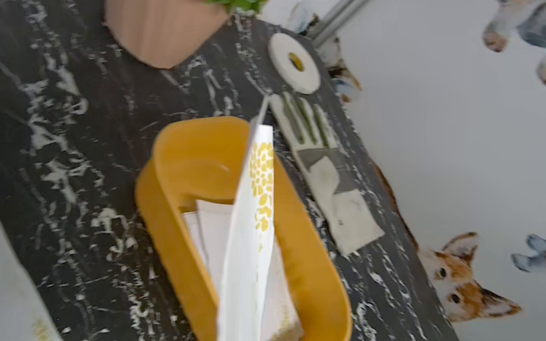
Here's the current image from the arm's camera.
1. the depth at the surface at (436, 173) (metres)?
0.728m
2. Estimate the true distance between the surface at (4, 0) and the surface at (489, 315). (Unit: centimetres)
81.6cm
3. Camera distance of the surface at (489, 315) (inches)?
26.6in
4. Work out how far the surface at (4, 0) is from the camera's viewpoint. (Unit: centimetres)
32.8cm
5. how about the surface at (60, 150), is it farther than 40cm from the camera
no
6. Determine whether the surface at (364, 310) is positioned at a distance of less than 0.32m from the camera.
no
